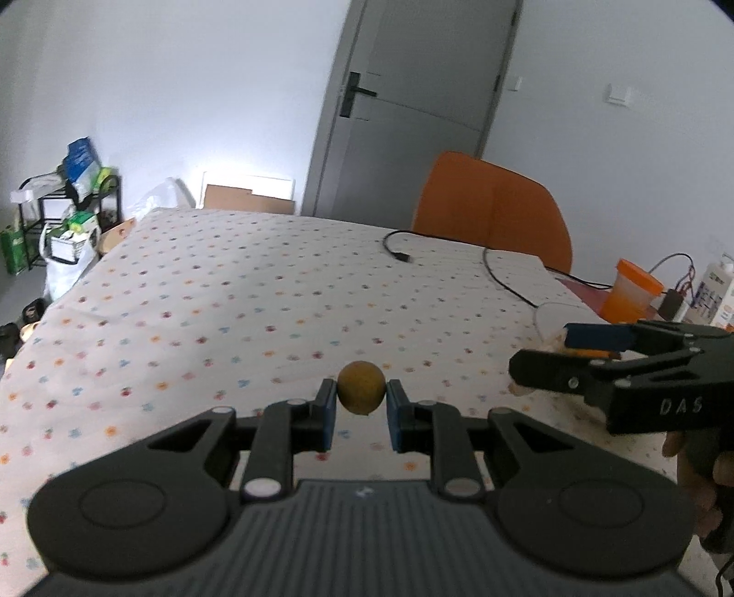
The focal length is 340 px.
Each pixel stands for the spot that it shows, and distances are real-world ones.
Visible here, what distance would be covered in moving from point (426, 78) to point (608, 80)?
35.32 inches

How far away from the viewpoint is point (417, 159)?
1.634 metres

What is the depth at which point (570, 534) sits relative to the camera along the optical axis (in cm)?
4.0

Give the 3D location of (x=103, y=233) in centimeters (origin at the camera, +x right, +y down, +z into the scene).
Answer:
(-124.3, -34.6, 124.4)

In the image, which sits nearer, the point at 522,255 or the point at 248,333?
the point at 248,333

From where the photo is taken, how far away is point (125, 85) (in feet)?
3.615

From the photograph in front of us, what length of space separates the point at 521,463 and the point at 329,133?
1.672 m

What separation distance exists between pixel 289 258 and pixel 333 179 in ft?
4.481

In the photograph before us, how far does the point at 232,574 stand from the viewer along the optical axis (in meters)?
0.035

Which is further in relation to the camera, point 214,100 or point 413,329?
point 214,100

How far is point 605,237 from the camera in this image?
37.30 inches

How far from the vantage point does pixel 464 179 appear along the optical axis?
742 millimetres

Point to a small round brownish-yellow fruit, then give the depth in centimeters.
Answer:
(361, 387), 14.1 centimeters

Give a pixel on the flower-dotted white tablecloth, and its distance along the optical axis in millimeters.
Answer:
(230,294), 295 millimeters

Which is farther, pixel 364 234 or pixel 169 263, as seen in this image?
pixel 364 234

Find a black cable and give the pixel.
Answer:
(518, 295)

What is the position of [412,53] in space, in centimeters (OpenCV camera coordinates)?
(23.1, -123.7, 132.7)

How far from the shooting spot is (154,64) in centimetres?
109.6

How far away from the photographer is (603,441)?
0.763 feet

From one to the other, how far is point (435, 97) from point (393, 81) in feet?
0.761

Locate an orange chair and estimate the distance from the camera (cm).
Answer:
(496,211), 80.3 cm
